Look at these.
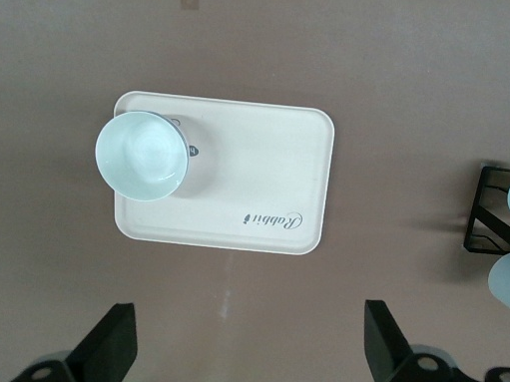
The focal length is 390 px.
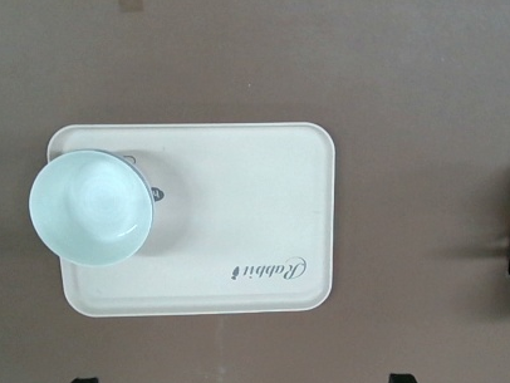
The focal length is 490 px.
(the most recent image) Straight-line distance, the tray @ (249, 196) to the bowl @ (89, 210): 17 centimeters.
